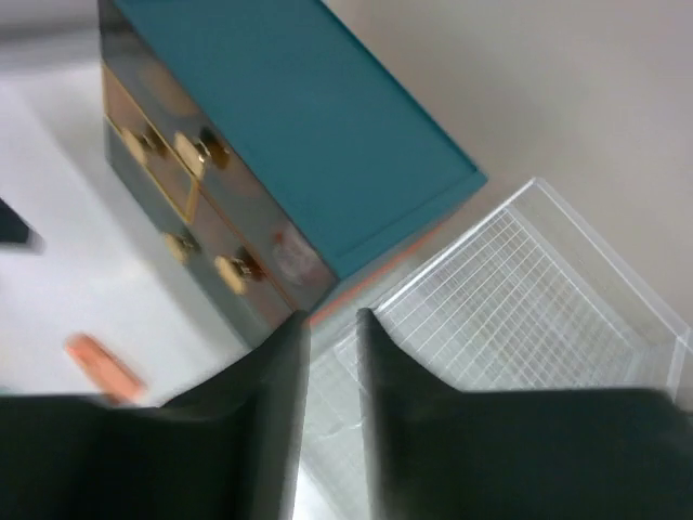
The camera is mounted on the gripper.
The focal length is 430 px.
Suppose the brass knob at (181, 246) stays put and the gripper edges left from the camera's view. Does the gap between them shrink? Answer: Yes
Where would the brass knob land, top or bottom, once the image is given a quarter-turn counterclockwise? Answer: Bottom
